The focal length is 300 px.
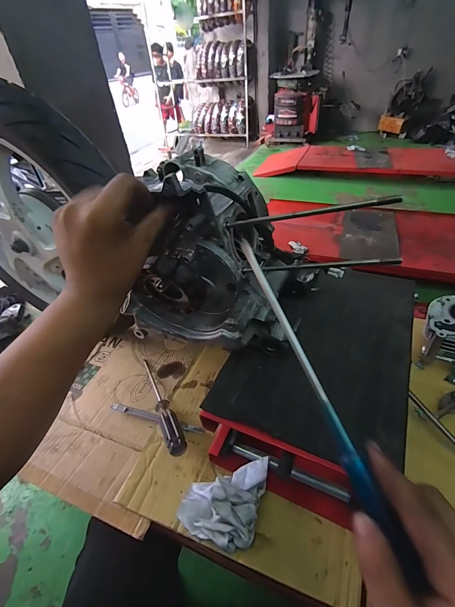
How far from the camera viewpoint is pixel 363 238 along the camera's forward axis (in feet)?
6.24

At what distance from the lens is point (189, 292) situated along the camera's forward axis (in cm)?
35.6

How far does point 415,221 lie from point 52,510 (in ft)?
8.23

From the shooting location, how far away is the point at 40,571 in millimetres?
945

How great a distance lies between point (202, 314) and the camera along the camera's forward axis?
16.93 inches

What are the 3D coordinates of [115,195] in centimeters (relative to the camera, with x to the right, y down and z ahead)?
(-9.6, -9.2, 25.7)

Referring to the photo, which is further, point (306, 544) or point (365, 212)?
point (365, 212)

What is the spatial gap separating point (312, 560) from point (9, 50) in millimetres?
2071

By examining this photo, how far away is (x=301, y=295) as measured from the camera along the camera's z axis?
1.635 feet

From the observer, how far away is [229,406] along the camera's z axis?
377mm

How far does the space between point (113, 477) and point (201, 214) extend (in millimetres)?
413

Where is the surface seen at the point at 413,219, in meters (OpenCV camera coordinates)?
(1.288, -0.579, 2.075)

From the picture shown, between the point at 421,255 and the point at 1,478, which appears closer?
the point at 1,478

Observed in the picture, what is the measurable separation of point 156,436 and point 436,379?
51.3cm

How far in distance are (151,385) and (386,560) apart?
0.47 metres

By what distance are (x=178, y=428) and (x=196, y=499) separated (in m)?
0.10

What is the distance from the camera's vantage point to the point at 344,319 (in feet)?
1.54

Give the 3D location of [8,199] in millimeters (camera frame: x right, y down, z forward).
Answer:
(-356, -169, 487)

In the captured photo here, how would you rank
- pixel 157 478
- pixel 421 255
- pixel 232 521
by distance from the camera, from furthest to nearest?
pixel 421 255 → pixel 157 478 → pixel 232 521

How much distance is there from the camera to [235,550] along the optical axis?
1.251 feet

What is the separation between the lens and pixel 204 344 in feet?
2.13

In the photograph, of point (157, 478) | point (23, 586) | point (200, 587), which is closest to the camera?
point (157, 478)

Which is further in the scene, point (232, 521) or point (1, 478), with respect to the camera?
point (232, 521)
